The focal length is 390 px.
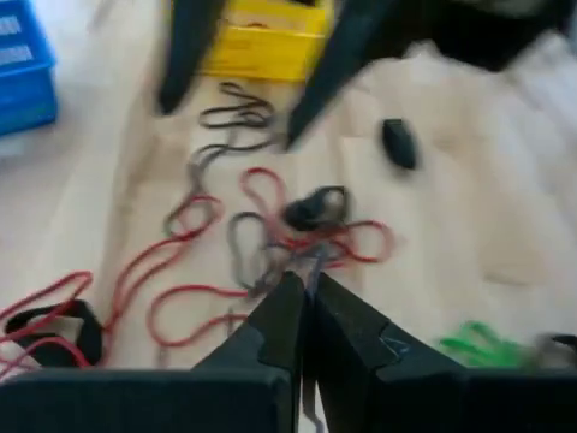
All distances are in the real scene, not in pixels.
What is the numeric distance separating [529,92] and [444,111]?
11.8 centimetres

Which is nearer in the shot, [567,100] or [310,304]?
[310,304]

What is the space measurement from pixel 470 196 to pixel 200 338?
242 millimetres

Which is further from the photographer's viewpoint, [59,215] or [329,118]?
[329,118]

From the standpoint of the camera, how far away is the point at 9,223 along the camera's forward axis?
10.20 inches

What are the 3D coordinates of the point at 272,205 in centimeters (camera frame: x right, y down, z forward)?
(-1.3, -0.9, 29.7)

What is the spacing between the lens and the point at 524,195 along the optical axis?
0.336 meters

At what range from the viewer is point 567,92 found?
0.443 meters

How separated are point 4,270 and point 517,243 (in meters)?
0.363

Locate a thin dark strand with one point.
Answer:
(317, 254)

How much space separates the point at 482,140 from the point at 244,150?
22.5 centimetres

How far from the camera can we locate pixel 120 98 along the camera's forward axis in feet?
1.150

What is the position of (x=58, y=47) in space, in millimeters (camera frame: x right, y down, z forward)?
(-236, -173, 386)

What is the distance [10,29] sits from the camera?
1.099 feet

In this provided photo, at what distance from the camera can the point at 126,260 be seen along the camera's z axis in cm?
25.4

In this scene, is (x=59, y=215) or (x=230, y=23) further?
(x=230, y=23)

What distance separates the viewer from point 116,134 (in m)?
0.322

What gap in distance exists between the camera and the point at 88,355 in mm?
205
